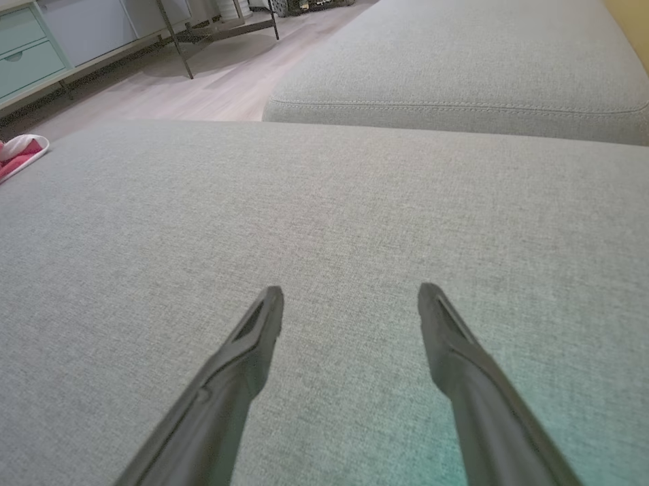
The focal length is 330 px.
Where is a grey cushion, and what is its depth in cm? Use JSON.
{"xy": [503, 65], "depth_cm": 42.7}
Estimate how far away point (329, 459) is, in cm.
12.0
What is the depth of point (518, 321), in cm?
14.5
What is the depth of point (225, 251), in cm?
20.4
